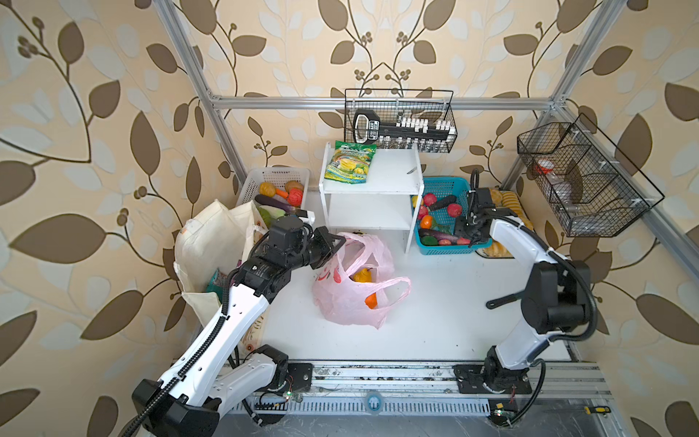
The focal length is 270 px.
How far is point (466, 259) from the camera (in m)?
0.99
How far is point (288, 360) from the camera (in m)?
0.70
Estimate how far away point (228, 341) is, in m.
0.43
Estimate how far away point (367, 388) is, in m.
0.74
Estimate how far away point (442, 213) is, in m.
1.14
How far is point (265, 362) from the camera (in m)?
0.62
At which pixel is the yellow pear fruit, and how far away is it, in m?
(364, 275), 0.880 m
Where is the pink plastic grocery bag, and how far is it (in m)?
(358, 285), 0.657 m
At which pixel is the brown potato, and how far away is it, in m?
(269, 190), 1.140 m
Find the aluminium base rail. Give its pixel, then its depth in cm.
(335, 388), 73.9 cm
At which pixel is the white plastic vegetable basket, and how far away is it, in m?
(249, 191), 1.115 m
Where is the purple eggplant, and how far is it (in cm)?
(263, 200), 113.6 cm
